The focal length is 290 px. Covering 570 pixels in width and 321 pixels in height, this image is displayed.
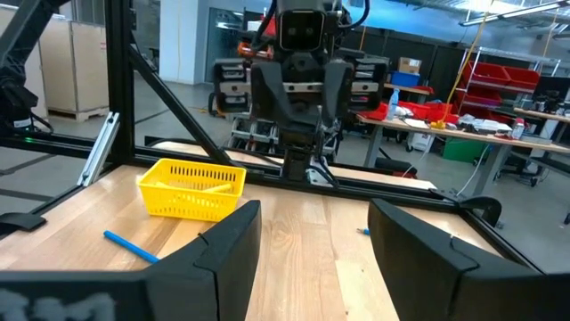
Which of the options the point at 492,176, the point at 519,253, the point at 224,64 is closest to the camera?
the point at 224,64

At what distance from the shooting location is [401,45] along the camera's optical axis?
4.348m

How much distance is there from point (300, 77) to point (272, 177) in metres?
0.325

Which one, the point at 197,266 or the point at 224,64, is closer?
the point at 197,266

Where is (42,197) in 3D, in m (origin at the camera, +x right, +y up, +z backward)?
(-1.618, -0.241, -1.870)

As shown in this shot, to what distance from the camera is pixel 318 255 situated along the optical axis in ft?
1.350

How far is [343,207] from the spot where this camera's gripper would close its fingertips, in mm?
473

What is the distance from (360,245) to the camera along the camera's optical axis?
1.475 ft

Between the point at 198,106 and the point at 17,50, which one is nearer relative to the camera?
the point at 17,50

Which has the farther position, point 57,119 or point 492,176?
point 57,119

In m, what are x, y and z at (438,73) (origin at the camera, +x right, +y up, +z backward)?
(2.365, 1.364, -4.433)

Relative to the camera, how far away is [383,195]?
610mm

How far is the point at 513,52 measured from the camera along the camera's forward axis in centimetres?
447.2

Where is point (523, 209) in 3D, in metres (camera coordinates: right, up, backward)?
(2.528, -0.523, -3.027)

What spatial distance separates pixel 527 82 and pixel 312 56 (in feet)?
14.849

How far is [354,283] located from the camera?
1.202ft

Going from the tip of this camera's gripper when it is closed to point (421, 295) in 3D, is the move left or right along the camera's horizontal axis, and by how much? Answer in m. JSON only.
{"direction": "right", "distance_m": 0.023}

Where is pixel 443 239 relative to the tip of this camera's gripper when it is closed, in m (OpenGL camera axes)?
(0.029, -0.001, 0.038)

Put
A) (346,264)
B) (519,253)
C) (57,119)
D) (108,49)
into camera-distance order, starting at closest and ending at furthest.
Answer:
1. (346,264)
2. (519,253)
3. (108,49)
4. (57,119)

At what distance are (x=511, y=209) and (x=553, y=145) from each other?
0.846 m

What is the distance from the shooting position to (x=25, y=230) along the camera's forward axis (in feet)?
1.183

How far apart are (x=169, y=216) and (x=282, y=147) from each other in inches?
10.16

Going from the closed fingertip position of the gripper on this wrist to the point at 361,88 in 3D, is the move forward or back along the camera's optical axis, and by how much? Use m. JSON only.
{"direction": "forward", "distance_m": 0.211}

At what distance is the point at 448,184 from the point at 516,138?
96.2 cm

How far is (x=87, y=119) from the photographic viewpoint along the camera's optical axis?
11.387ft

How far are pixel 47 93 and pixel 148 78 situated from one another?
3.685 metres

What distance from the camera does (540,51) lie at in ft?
14.600
